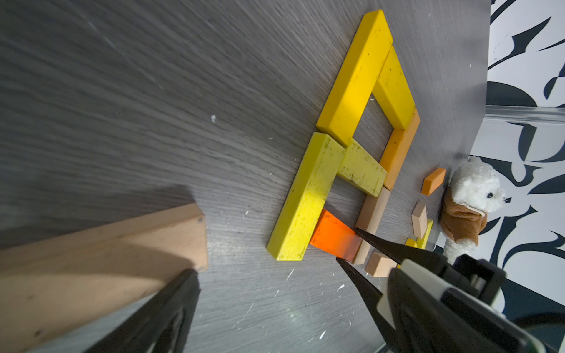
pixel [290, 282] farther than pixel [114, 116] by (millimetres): 98
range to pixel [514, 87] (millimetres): 580
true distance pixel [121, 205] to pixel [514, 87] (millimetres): 924
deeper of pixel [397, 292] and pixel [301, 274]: pixel [301, 274]
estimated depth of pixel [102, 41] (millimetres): 68
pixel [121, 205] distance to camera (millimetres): 82
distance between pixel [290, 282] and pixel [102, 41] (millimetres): 182
